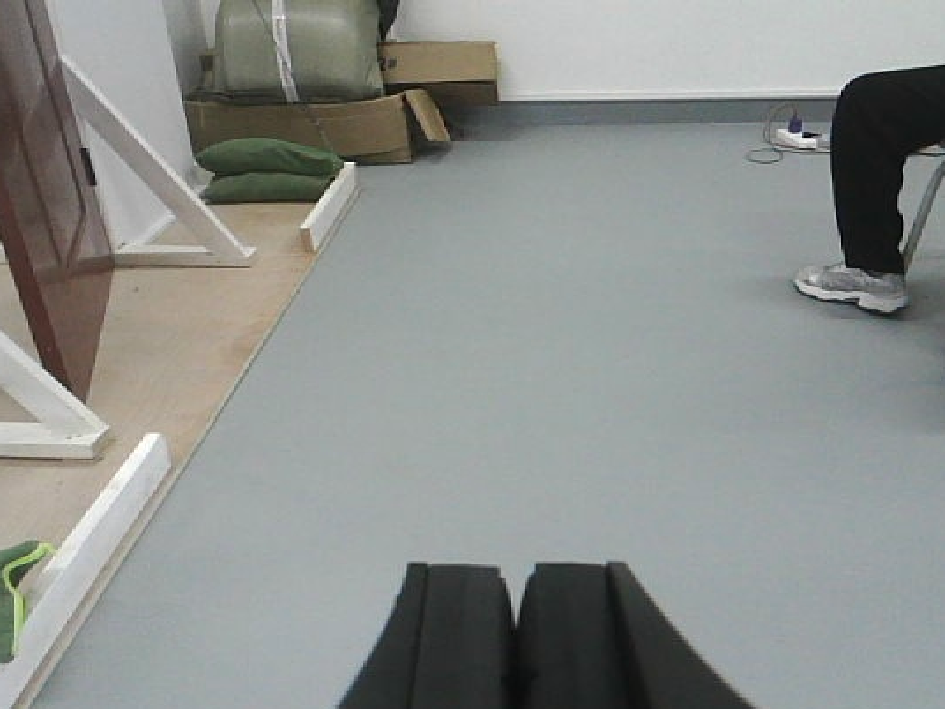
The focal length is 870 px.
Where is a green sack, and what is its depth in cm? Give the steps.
Position in the image: (240, 154)
Edge pixels: (198, 156), (337, 156)
Span in pixels = 337 - 198 = 139 px
Real span: about 46.9 cm
Depth = focal length * real span / span in pixels = 870 * 46.9 / 139 = 293.5 cm
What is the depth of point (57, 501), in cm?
160.4
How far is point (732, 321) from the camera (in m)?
2.215
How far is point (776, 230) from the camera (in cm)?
274.3
